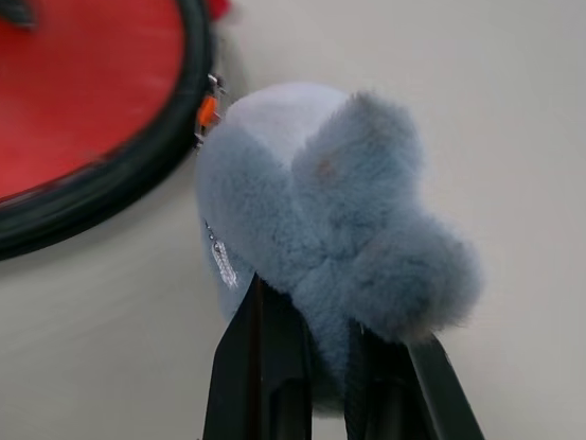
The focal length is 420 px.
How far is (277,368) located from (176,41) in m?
0.179

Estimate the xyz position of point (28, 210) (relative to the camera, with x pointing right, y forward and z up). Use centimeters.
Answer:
(-10.1, 15.3, 0.4)

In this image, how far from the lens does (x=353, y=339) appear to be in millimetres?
66

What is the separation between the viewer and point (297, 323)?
6.6 centimetres

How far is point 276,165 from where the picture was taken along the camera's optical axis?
0.076 m

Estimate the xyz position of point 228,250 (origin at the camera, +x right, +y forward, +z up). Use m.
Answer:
(-0.014, 0.088, -0.007)

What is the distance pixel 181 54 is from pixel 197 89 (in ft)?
0.066

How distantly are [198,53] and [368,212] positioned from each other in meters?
0.163

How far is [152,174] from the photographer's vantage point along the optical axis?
17.7 centimetres

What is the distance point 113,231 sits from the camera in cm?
16.7

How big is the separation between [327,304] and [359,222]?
0.046ft

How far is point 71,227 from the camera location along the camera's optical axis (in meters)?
0.160

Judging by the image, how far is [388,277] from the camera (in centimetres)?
6.0

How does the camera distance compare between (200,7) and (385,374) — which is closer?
(385,374)

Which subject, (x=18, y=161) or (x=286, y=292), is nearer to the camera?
(x=286, y=292)

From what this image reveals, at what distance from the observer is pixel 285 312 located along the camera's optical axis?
6.8 centimetres

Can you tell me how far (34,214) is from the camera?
0.153 m

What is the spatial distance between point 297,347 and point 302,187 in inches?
1.01

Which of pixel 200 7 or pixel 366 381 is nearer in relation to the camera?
pixel 366 381

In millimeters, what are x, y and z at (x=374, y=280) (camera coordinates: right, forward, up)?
(12, 61, -9)
